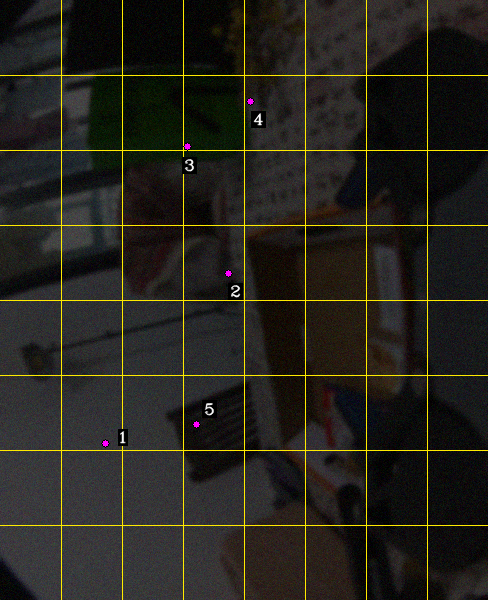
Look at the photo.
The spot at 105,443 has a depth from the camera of 91.4 cm.
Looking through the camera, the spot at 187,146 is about 40.1 cm away.
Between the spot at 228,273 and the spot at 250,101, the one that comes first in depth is the spot at 250,101.
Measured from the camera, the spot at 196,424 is 102.7 cm away.
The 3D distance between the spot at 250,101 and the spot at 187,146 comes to 13.3 cm.
